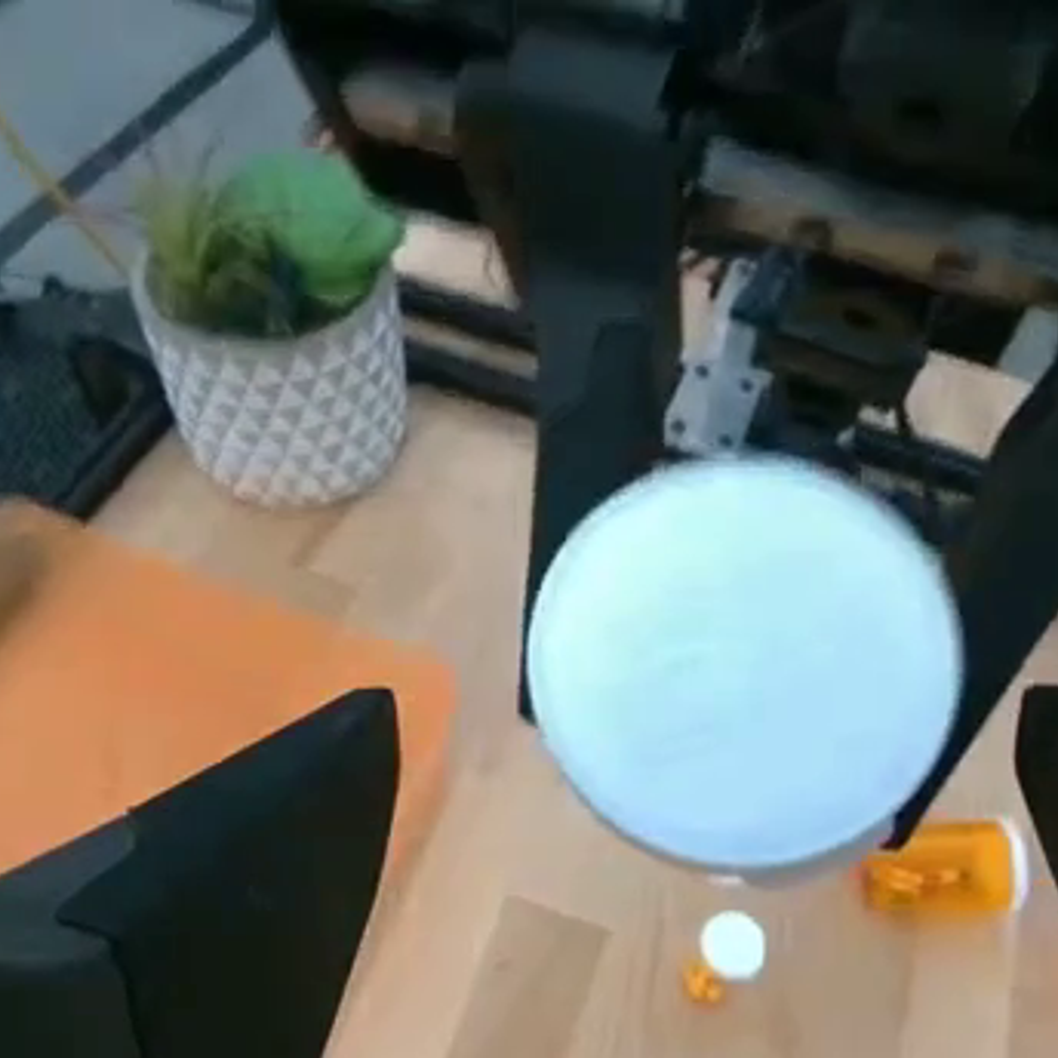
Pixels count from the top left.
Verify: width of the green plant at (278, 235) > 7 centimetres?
yes
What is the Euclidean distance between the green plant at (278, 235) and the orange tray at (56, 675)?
24.5 centimetres
